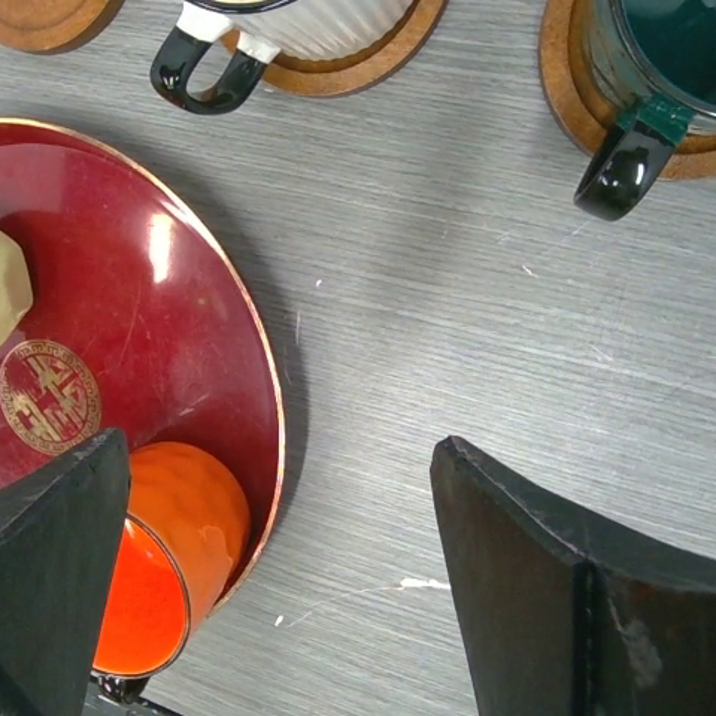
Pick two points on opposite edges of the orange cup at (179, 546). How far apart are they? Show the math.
Physical size: about 10.4 cm
Endpoints: (158, 669), (197, 449)
Size in pixels = sqrt((197 - 158)^2 + (669 - 449)^2) = 223 px
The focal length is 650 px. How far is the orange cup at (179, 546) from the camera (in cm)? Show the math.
Distance from the camera = focal length * physical size / size in pixels = 650 * 10.4 / 223 = 30.3 cm
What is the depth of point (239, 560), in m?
0.338
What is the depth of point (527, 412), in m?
0.298
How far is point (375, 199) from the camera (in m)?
0.294
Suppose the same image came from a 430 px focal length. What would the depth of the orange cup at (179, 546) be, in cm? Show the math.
Distance from the camera = focal length * physical size / size in pixels = 430 * 10.4 / 223 = 20.1 cm
